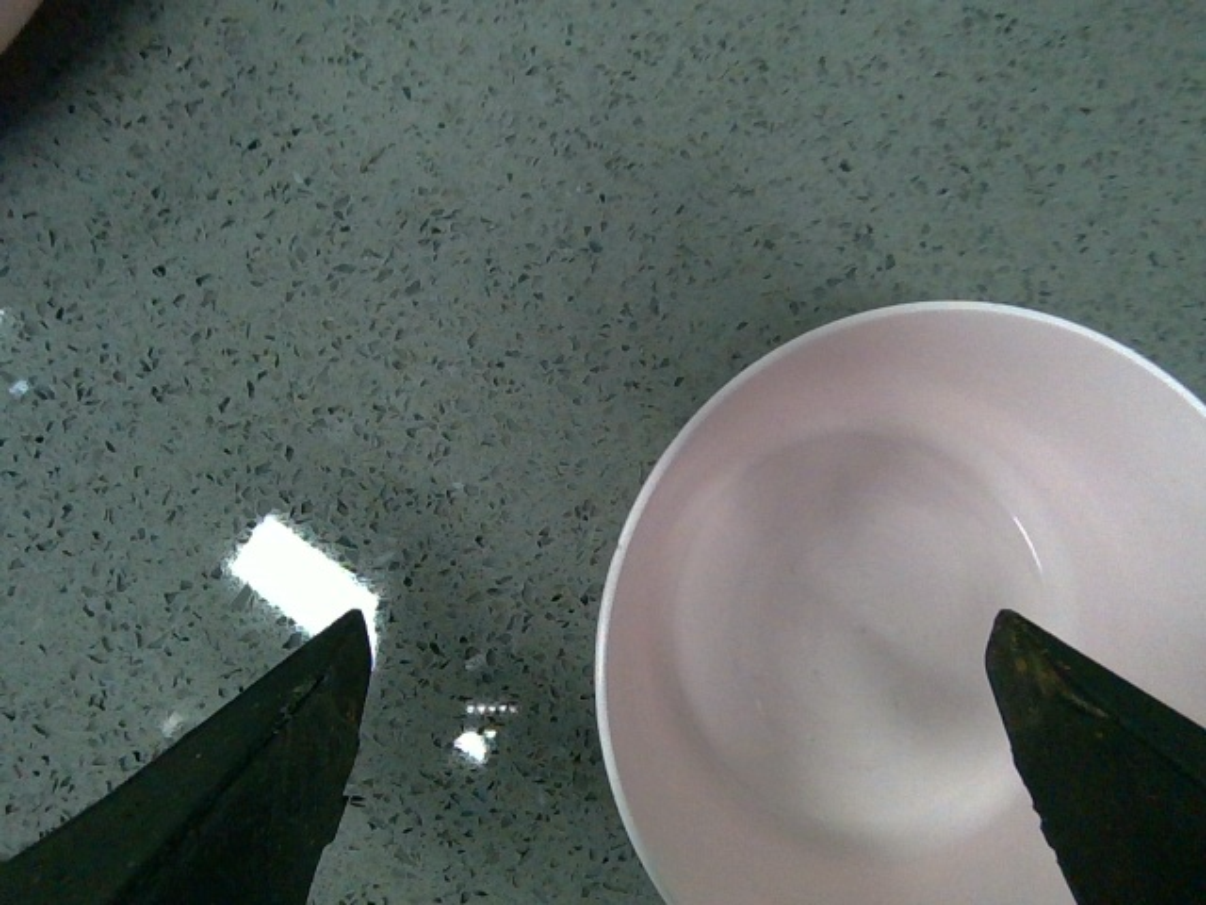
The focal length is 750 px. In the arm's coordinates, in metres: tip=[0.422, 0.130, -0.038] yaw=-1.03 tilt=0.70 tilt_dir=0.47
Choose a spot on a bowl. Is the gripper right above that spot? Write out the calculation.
Bowl: pixel (928, 466)
Going straight down, the gripper lands at: (624, 617)
Gap right in the image ≈ 0.063 m
Gap up in the image ≈ 0.032 m
Image right, in the arm's axes = (cos(yaw), sin(yaw)) = (cos(-1.03), sin(-1.03)) = (0.515, -0.857)
Image up, in the arm's axes = (-sin(yaw), cos(yaw)) = (0.857, 0.515)
Move = gap right × image right + gap up × image up = 0.063 × (0.515, -0.857) + 0.032 × (0.857, 0.515) = (0.060, -0.038) m
New position = tip + move = (0.422, 0.130) + (0.060, -0.038) = (0.482, 0.092) m
Distance to move = √(0.060² + (-0.038)²) = 0.071 m
Lined up (within 0.02 m)? 0.071 ≥ 0.02, so no
